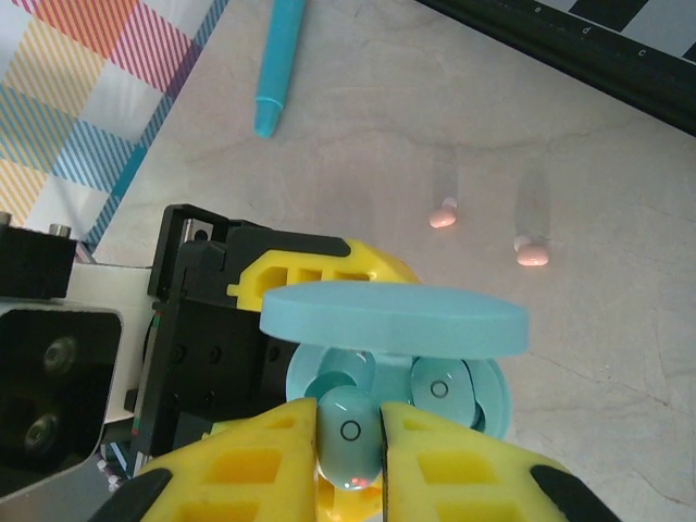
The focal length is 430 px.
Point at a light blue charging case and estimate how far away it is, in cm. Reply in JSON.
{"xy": [419, 345], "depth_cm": 7.9}
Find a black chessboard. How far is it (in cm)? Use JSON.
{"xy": [629, 48], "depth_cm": 26.8}
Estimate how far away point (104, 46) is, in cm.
54.6
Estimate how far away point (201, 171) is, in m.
0.530
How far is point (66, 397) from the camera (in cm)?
10.2
